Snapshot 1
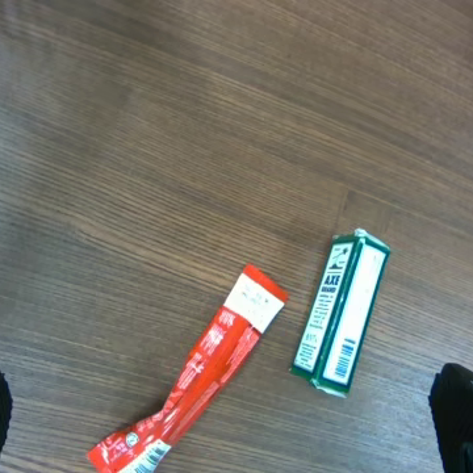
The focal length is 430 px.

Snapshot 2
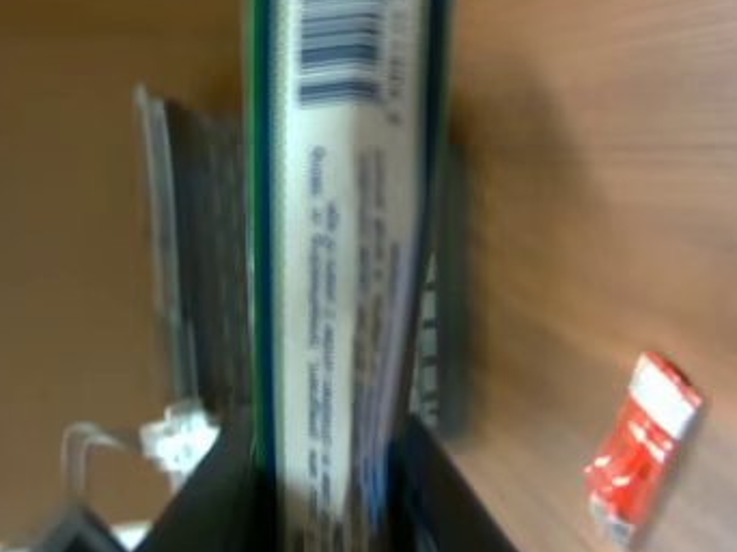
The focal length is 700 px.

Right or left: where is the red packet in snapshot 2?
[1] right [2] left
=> 1
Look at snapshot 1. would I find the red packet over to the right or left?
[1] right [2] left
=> 2
